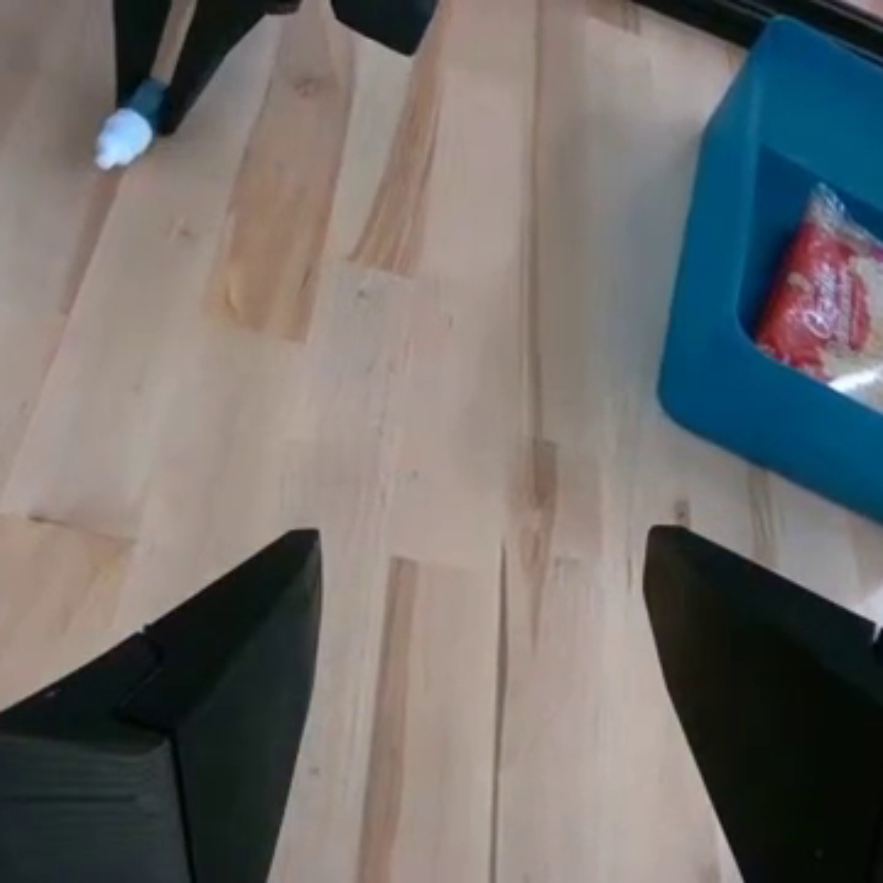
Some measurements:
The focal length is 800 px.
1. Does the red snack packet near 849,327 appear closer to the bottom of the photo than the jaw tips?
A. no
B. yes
A.
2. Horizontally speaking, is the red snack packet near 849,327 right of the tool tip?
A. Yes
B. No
A.
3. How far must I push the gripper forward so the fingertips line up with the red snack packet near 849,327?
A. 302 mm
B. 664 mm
A.
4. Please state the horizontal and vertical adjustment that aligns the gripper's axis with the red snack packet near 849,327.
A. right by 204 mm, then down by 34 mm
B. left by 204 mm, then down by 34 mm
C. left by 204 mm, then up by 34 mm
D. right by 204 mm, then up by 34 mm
A.
